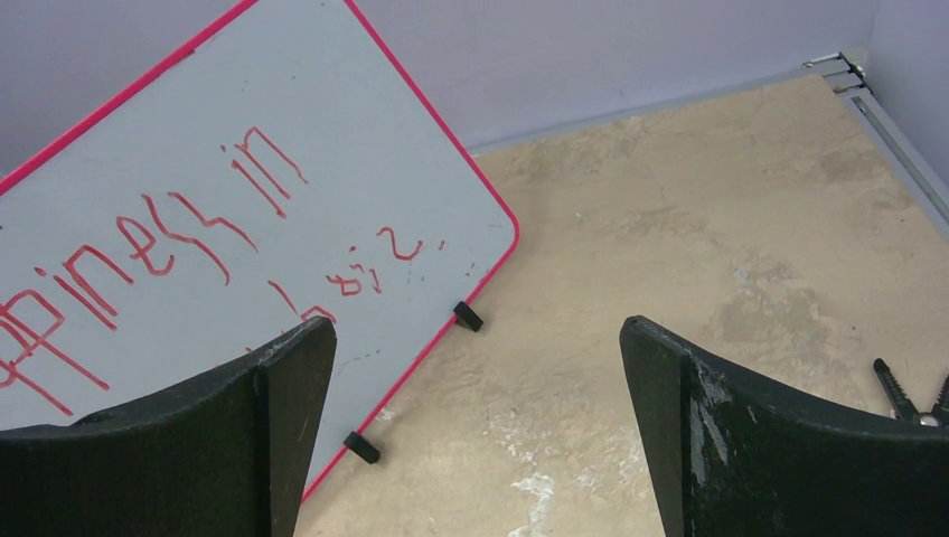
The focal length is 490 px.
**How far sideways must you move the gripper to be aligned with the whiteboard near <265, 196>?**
0.159 m left

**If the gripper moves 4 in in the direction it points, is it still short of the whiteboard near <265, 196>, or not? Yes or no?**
Yes

